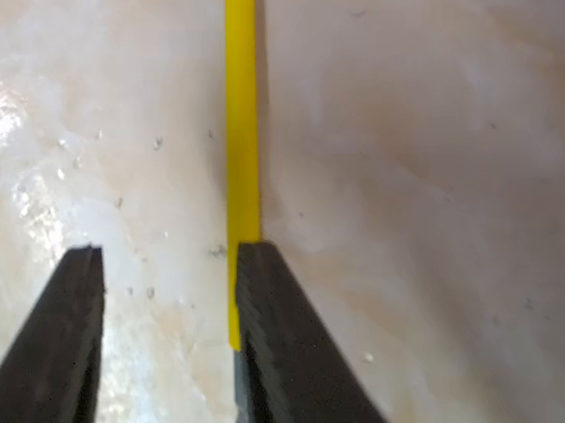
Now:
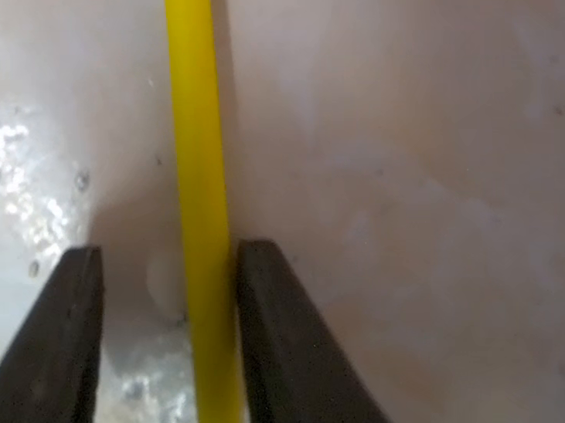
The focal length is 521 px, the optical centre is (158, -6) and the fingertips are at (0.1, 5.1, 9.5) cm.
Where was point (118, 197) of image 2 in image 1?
[181, 155]
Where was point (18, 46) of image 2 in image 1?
[122, 47]
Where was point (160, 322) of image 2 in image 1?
[203, 250]
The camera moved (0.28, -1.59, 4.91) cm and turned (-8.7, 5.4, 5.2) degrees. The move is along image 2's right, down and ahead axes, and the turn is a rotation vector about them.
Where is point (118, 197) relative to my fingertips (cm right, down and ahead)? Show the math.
In image 1: (181, 155)
Lens distortion: small
Corrected for the turn = (181, 155) rotated by (8.7, -5.4, -5.2) degrees = (142, 71)
Disparity in y = 71 - 197 = -126 px
Pixels from centre = 71 - (-6) = 77 px
Depth = (focal length × move down - pixels from centre × move ahead) / disparity = (521 × (-1.59) - 77 × 4.91) / (-126) = (-828.39 - 378.07) / (-126) = -1206.46 / (-126) = 9.6 cm
Right of the camera ≈ -0.7 cm
Down from the camera ≈ 3.5 cm
From the fingertips = (right, down, depth) - fingertips = (-0.7, 3.5, 9.6) - (0.1, 5.1, 9.5) = (-0.8, -1.6, 0.1) cm
Would closing now pinch that exact spot? maybe
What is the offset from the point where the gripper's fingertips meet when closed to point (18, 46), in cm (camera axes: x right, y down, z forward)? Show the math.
In image 1: (122, 47)
Lens distortion: small
Corrected for the turn = (122, 47) rotated by (8.7, -5.4, -5.2) degrees = (74, -27)
Disparity in y = -27 - 46 = -73 px
Pixels from centre = -27 - (-6) = -21 px
Depth = (focal length × move down - pixels from centre × move ahead) / disparity = (521 × (-1.59) - (-21) × 4.91) / (-73) = (-828.39 - (-103.11)) / (-73) = -725.28 / (-73) = 9.9 cm
Right of the camera = (x - centre x) × depth / focal length = (18 - 158) × 9.9 / 521 = -2.7 cm
Down from the camera = (y - centre y) × depth / focal length = (46 - (-6)) × 9.9 / 521 = 1.0 cm
From the fingertips = (right, down, depth) - fingertips = (-2.7, 1.0, 9.9) - (0.1, 5.1, 9.5) = (-2.8, -4.1, 0.4) cm
Would closing now pinch that exact spot? no
